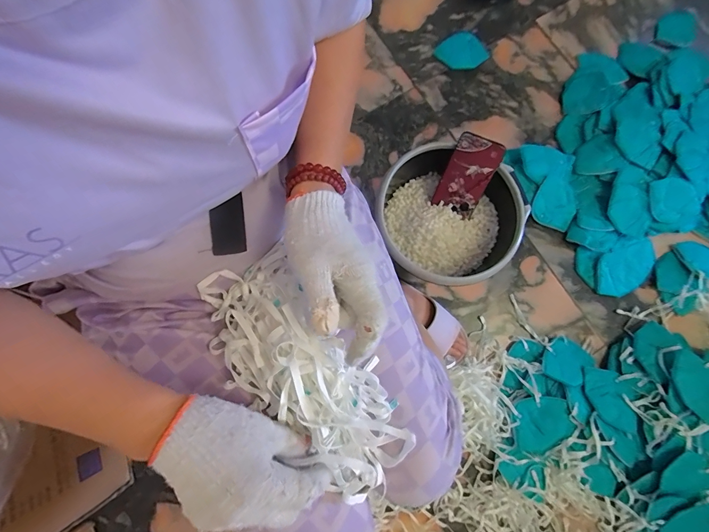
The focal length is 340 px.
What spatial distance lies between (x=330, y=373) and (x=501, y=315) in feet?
1.99

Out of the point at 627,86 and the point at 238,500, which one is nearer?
the point at 238,500

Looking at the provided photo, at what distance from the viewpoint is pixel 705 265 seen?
2.595ft

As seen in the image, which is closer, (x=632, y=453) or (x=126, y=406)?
(x=126, y=406)

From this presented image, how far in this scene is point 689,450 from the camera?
0.66 m

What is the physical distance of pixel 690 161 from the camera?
0.82 meters

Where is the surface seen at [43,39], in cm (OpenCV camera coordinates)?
(-13.2, -9.6, 14.3)

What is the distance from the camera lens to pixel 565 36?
3.108 ft

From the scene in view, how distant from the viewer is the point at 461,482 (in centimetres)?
72.0

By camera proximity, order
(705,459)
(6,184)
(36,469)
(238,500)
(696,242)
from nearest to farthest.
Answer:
(6,184), (238,500), (36,469), (705,459), (696,242)

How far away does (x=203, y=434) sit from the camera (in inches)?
9.98

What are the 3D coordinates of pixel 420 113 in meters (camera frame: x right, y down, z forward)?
(0.177, -0.408, 0.900)

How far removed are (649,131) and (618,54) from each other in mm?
276

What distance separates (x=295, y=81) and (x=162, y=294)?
0.840ft

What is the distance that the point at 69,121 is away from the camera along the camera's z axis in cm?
16.9

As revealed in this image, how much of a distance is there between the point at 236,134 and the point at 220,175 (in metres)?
0.04

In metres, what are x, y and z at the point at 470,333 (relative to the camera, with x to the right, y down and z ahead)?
(0.269, 0.156, 0.777)

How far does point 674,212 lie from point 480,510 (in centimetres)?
81.6

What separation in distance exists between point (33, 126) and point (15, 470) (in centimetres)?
46.2

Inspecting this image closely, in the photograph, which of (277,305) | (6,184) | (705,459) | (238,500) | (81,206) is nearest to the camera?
(6,184)

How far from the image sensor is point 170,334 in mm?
356

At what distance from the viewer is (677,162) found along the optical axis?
2.618ft

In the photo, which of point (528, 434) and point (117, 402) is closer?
point (117, 402)
